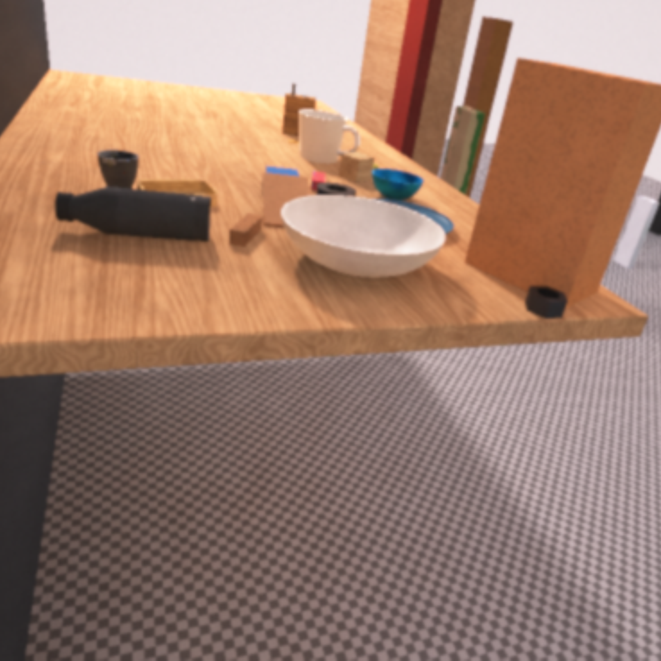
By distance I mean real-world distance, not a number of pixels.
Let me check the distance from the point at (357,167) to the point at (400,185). About 11 centimetres
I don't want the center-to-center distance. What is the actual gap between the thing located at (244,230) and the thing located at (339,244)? About 4 centimetres
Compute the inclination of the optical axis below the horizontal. About 29°
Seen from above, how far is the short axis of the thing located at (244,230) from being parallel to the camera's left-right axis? About 7°
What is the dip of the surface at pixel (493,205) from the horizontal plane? About 90°
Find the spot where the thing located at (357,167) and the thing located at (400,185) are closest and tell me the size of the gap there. About 4 centimetres
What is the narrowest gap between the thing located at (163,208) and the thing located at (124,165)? About 12 centimetres
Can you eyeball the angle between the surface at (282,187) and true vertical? About 75°
